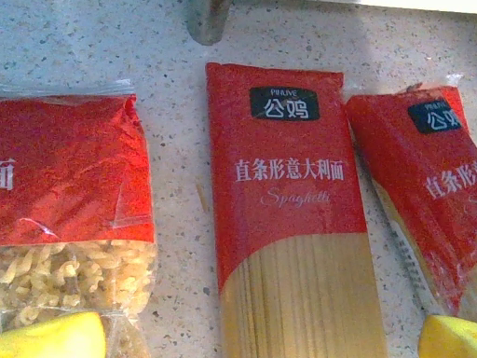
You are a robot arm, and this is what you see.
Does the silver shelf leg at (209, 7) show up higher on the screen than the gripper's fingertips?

Yes.

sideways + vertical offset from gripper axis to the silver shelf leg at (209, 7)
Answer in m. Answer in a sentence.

Aligning the claw with the silver shelf leg at (209, 7) in the gripper's own frame takes 0.031 meters to the left and 0.077 meters up.

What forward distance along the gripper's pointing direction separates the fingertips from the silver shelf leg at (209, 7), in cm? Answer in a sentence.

In the pointing direction, the distance still to close between the jaws and the silver shelf leg at (209, 7) is 16.5 centimeters.

